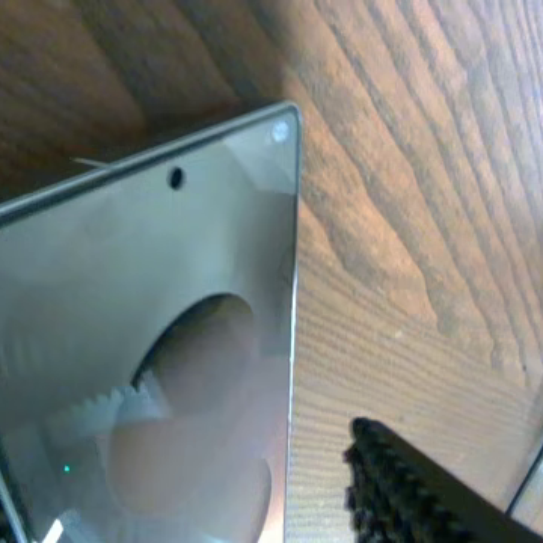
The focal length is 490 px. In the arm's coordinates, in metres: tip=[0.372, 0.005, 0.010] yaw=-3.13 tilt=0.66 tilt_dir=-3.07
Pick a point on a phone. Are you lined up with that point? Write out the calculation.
Phone: pixel (100, 285)
Spot straight below the gripper: (178, 423)
Error right in the image ≈ -0.016 m
Error up in the image ≈ 0.036 m
Image right, in the arm's axes = (cos(yaw), sin(yaw)) = (cos(-3.13), sin(-3.13)) = (-1.000, -0.012)
Image up, in the arm's axes = (-sin(yaw), cos(yaw)) = (0.012, -1.000)
Move = error right · image right + error up · image up = -0.016 · (-1.000, -0.012) + 0.036 · (0.012, -1.000) = (0.016, -0.036) m
Target = tip + move = (0.372, 0.005) + (0.016, -0.036) = (0.388, -0.031) m
Length of the move = √(0.016² + (-0.036)²) = 0.039 m
Lined up (within 0.02 m)? 0.039 ≥ 0.02, so no
